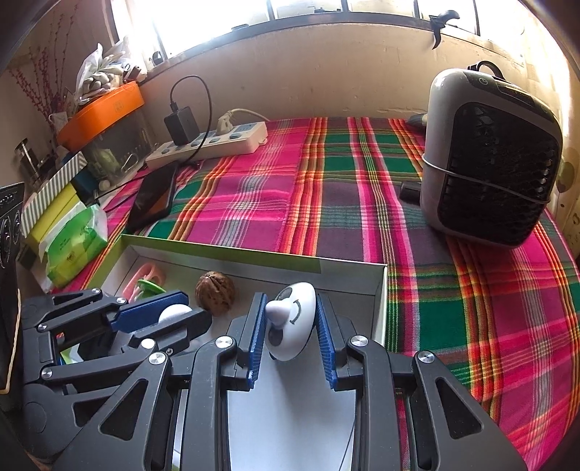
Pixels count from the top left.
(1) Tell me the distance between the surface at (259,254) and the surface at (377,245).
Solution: ~9.2 centimeters
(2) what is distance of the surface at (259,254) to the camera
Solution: ~13.6 centimeters
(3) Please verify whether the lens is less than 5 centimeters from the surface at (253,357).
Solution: No
